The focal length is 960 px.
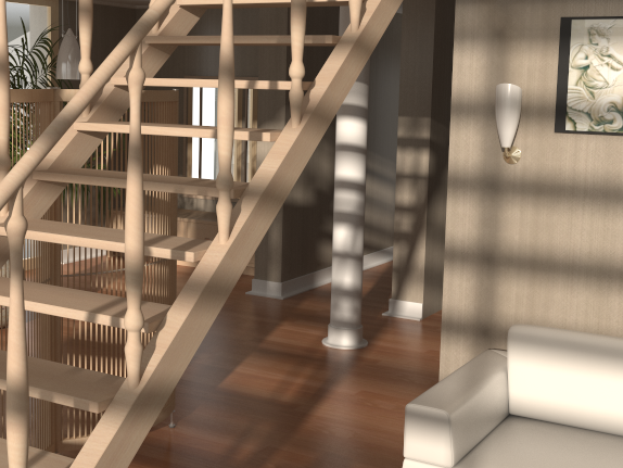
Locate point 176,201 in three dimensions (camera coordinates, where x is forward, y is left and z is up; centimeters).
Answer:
(457, 64, 16)

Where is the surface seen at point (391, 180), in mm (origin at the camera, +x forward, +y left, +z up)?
(9298, -768, 515)

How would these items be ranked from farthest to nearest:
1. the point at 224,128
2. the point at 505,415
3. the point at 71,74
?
the point at 71,74 → the point at 505,415 → the point at 224,128

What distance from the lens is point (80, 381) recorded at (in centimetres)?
270

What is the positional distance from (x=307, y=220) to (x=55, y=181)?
176 inches

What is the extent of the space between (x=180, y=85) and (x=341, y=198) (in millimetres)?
2688

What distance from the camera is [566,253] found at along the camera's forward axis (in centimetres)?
422

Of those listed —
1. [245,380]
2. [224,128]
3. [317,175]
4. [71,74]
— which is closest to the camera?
[224,128]

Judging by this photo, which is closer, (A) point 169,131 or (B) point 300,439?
(A) point 169,131

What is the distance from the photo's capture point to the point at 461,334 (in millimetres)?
4497

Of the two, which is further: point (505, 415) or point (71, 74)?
point (71, 74)

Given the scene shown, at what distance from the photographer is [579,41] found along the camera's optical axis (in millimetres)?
4062

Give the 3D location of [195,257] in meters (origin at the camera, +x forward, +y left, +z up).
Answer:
(2.85, 0.34, -0.07)

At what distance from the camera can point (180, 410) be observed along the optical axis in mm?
4978

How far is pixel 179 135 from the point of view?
3330 mm

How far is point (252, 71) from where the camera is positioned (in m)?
8.75

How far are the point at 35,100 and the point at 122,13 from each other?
575cm

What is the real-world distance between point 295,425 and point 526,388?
4.55 feet

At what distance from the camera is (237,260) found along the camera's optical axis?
2.92m

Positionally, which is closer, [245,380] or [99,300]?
[99,300]

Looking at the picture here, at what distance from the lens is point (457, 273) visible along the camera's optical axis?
4469 millimetres

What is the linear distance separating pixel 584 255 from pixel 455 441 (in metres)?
1.21

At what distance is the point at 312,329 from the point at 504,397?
9.61 ft
